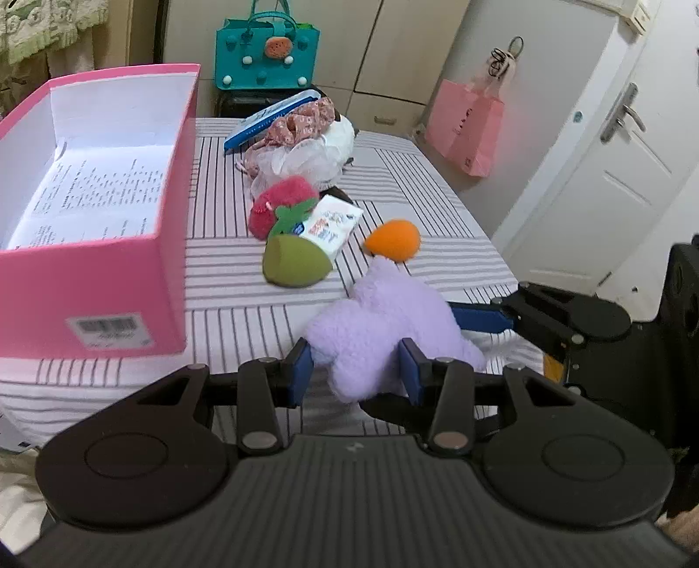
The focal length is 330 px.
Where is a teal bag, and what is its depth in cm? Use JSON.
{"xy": [267, 55], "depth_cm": 73.7}
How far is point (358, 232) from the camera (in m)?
0.33
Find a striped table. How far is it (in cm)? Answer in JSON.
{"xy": [245, 323], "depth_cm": 22.5}
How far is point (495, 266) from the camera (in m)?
0.37
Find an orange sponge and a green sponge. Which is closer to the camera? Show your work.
Orange sponge: pixel (393, 239), depth ≈ 29.7 cm
Green sponge: pixel (295, 264), depth ≈ 24.0 cm
Depths: 24.0 < 29.7
Closer: green sponge
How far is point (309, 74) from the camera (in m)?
0.85
